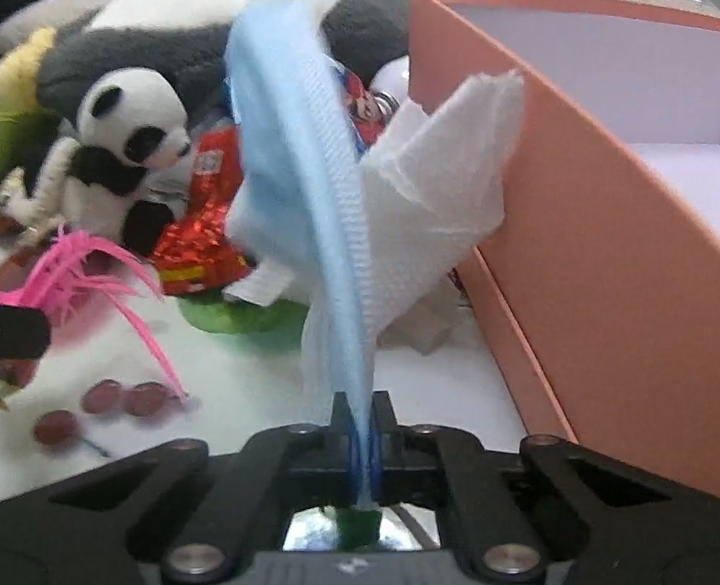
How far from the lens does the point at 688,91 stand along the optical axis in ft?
1.176

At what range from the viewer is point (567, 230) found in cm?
16.0

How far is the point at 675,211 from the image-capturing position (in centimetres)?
10.8

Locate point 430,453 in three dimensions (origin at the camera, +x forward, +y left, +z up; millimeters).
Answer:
(97, -13, -30)

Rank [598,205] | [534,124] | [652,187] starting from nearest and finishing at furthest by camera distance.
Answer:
[652,187] < [598,205] < [534,124]

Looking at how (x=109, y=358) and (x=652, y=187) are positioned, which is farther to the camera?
(x=109, y=358)

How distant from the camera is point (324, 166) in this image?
0.121 metres

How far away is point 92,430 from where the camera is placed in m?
0.201

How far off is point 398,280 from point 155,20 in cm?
25.4

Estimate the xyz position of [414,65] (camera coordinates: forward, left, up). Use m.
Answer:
(0.310, -0.034, 0.140)

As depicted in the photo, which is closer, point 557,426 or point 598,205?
point 598,205

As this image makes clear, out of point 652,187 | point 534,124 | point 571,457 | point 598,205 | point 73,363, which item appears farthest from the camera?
point 73,363

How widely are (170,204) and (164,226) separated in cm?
1.4

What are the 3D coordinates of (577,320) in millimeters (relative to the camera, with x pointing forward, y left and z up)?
(160, -68, -9)

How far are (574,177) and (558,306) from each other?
0.044 meters

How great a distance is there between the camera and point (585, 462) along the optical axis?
82 millimetres

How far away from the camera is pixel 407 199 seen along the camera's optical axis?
0.647 ft

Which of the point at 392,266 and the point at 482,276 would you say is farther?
the point at 482,276

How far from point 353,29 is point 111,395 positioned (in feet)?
0.939

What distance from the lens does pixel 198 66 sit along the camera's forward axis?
12.75 inches

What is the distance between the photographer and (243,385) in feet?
0.726

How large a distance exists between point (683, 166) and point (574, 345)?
0.298 meters

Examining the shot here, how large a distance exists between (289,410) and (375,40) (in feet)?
0.899
